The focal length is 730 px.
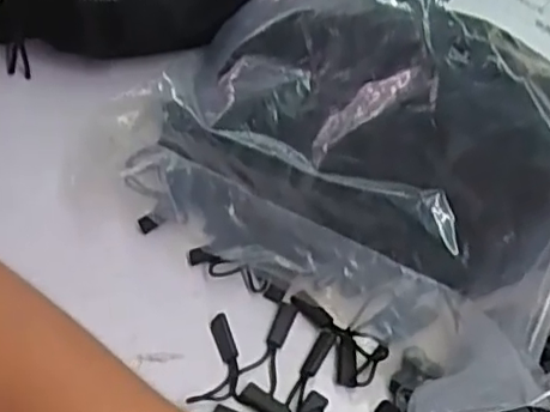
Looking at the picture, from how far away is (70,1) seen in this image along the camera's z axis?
1.523 ft

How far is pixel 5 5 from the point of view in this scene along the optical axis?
48.4 cm

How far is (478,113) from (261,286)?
0.138 m

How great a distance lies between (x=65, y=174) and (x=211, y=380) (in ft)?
0.495

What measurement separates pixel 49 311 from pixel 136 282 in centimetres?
8.3

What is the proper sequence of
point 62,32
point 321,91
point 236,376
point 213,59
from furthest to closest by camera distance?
1. point 62,32
2. point 213,59
3. point 321,91
4. point 236,376

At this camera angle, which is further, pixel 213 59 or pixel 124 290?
pixel 213 59

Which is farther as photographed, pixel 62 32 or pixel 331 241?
pixel 62 32

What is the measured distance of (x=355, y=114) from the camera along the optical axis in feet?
1.155

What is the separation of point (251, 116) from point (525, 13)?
143 millimetres

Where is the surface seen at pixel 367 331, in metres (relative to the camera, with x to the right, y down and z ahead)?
(0.044, 0.059, 0.352)

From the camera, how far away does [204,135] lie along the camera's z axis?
1.194 ft

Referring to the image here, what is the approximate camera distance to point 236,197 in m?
0.364

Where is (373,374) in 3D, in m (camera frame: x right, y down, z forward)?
(0.045, 0.077, 0.339)

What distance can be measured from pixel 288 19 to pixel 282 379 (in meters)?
0.194

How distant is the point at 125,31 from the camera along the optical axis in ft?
1.557

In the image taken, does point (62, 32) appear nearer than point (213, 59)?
No

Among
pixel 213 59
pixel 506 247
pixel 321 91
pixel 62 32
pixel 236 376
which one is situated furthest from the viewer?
pixel 62 32

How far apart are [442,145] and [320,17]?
116 mm

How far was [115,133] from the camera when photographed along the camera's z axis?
0.403 m

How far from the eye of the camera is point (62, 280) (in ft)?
1.285

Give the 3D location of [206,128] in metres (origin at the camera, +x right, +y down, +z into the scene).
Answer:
(-0.035, -0.039, 0.365)

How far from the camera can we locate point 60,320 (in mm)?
302
